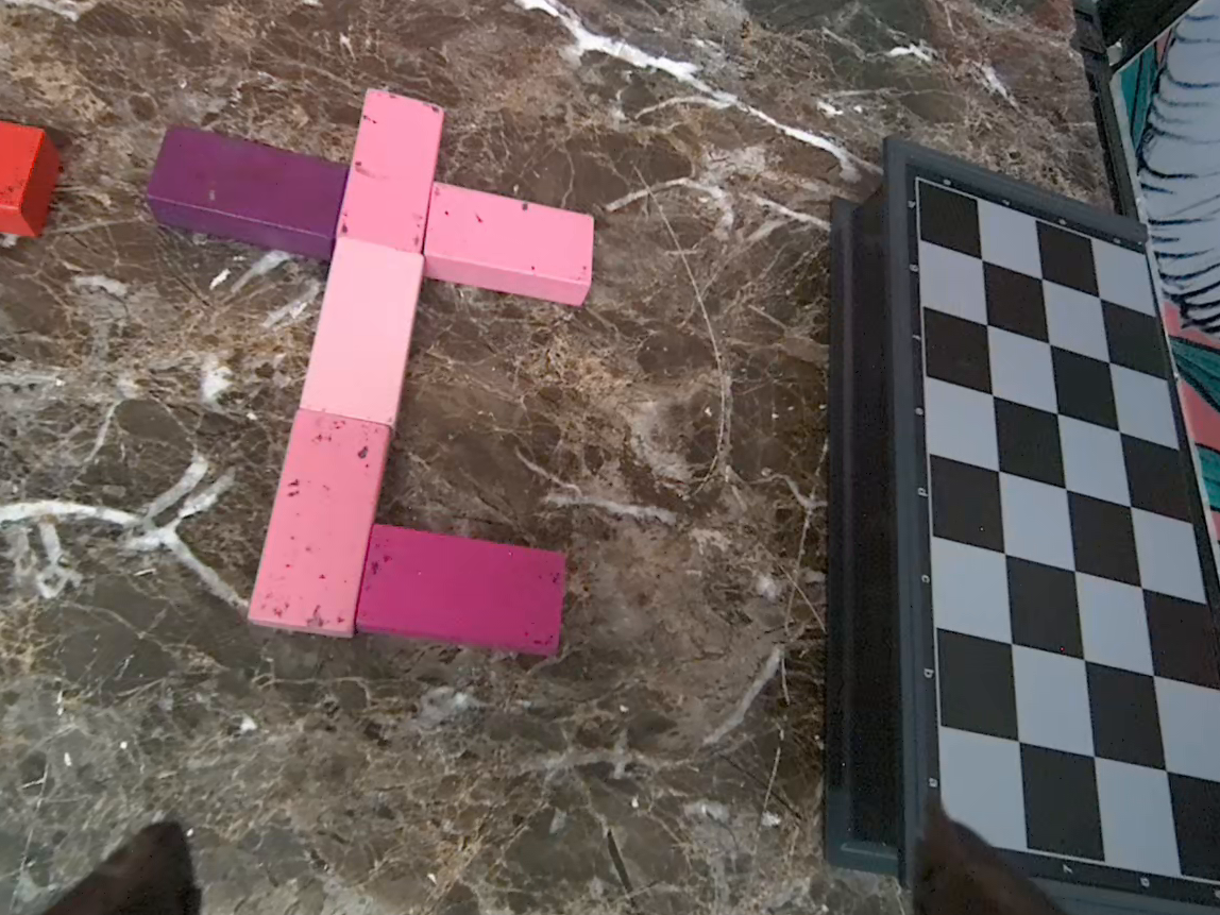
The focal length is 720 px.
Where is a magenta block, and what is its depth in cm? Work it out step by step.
Location: (454, 591)
Edges: (363, 576), (562, 606)
Size in the image = sqrt((562 - 363)^2 + (606 - 576)^2) = 201 px
True size ≈ 6.0 cm
Depth = focal length * true size / size in the image = 720 * 6.0 / 201 = 21.5 cm
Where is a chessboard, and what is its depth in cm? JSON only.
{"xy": [1035, 683], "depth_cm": 22.6}
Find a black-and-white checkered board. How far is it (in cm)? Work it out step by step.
Location: (1084, 767)
Edges: (1026, 212), (1098, 885)
Size in the image = sqrt((1098 - 1026)^2 + (885 - 212)^2) = 677 px
True size ≈ 22.6 cm
Depth = focal length * true size / size in the image = 720 * 22.6 / 677 = 24.0 cm
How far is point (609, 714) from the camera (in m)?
0.228
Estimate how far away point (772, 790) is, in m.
0.233
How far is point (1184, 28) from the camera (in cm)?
43.6
